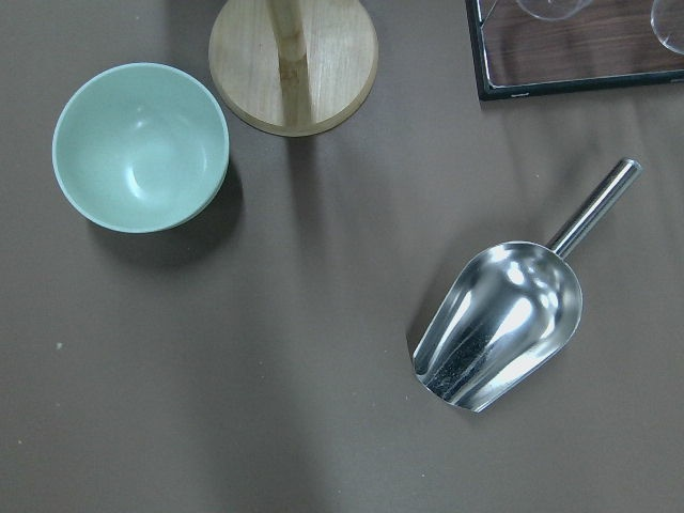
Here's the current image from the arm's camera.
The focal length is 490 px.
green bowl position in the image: (141, 145)
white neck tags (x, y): White neck tags not found.
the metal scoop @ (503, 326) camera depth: 0.40 m.
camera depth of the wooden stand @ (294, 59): 0.43 m.
